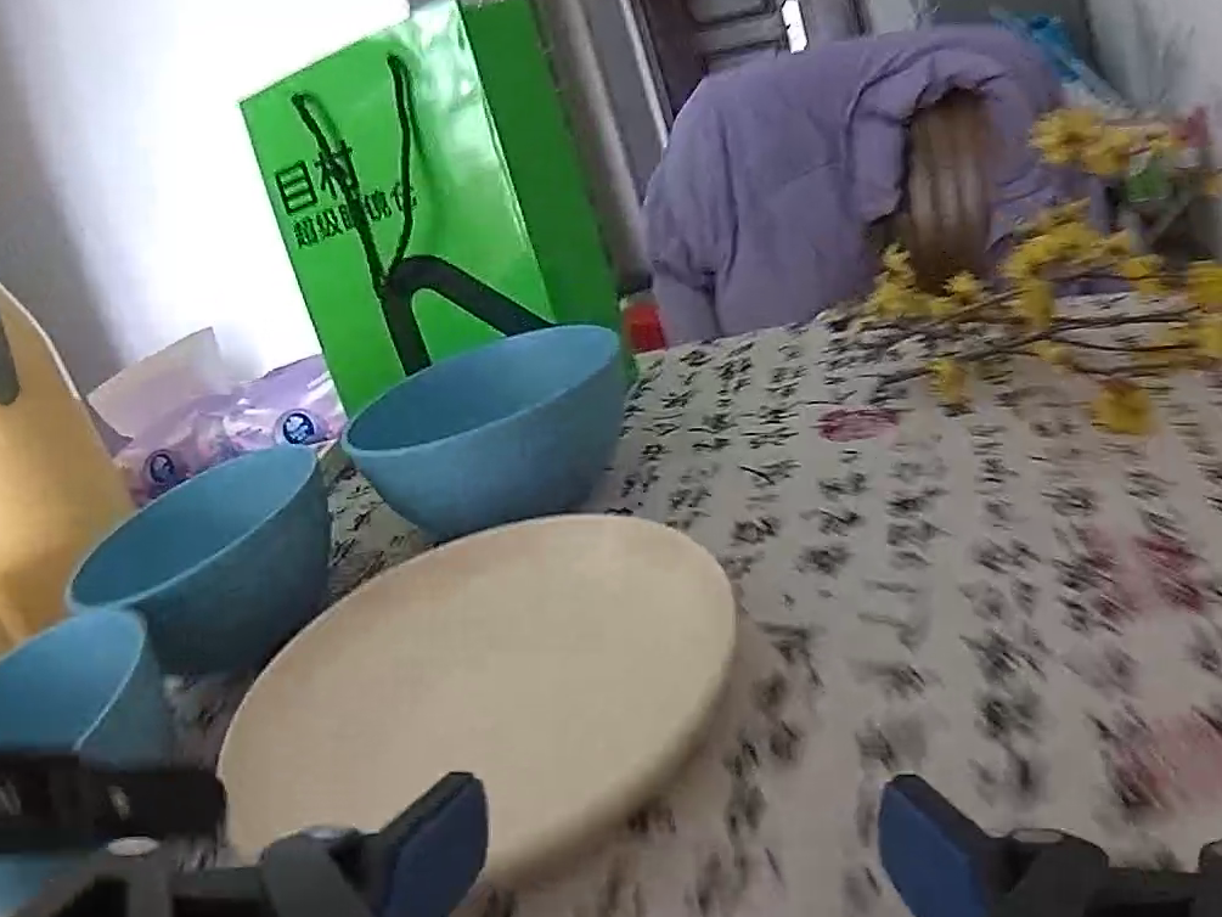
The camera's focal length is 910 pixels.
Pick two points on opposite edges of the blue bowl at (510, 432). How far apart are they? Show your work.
Physical size: about 12.9 cm
Opposite edges: (360, 469), (624, 403)
Size in the image = sqrt((624 - 360)^2 + (469 - 403)^2) = 272 px
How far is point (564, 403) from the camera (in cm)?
39.4
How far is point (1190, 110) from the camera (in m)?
1.571
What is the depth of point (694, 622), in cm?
31.3
